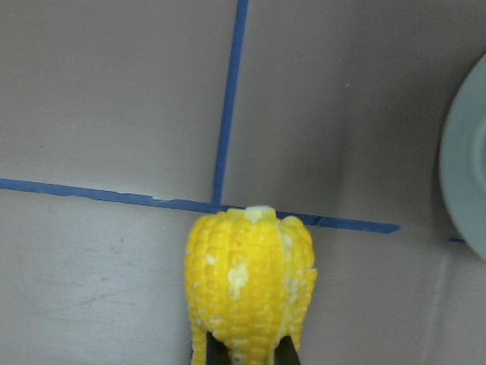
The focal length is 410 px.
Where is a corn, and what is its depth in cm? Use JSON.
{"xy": [249, 271], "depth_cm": 13.6}
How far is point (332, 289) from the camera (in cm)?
41.5
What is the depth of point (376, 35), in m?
0.388
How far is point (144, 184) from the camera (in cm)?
39.8
